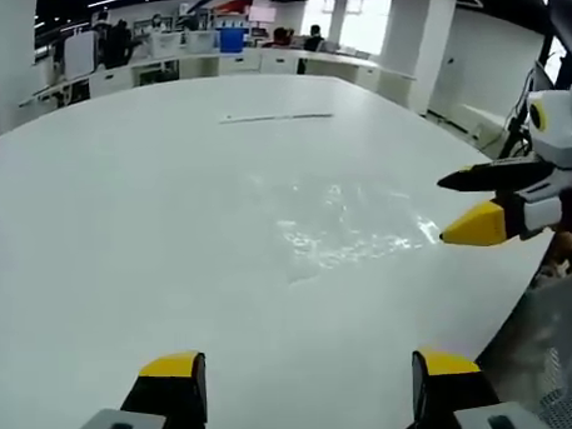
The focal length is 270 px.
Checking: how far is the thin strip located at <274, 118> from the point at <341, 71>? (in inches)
105.0 inches
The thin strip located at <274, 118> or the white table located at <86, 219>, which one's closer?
the white table
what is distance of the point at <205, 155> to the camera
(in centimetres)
41.6 centimetres
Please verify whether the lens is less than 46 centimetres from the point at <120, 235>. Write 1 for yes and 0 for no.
1
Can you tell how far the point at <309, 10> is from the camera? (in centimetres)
506.8 centimetres
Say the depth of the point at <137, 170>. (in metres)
0.369 metres
